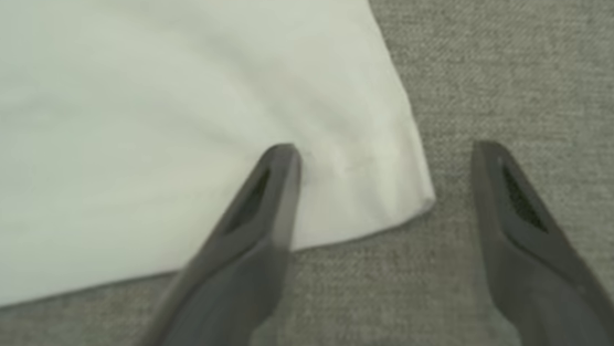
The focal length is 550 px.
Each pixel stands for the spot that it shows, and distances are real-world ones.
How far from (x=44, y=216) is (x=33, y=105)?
21mm

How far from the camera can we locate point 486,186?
0.299 feet

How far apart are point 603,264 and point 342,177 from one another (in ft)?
0.169

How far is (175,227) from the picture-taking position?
0.331 feet

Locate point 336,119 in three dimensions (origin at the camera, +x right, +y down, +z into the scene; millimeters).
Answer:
(6, -10, 103)

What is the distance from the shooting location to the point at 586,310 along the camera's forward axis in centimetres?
7.1

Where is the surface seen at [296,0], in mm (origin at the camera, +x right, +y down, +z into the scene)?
(-2, -35, 108)

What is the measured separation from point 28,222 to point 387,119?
66 millimetres

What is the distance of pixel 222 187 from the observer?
102 millimetres

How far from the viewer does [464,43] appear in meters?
0.108

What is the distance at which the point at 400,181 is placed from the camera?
10.1 centimetres

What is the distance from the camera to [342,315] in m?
0.099

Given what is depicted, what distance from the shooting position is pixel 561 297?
0.073m

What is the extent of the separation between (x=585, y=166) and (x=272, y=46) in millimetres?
66

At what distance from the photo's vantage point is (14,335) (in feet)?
0.326

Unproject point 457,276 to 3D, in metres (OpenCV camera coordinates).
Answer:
(0.028, 0.019, 0.099)

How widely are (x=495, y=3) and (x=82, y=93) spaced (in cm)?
8.4

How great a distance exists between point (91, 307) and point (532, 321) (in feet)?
0.238
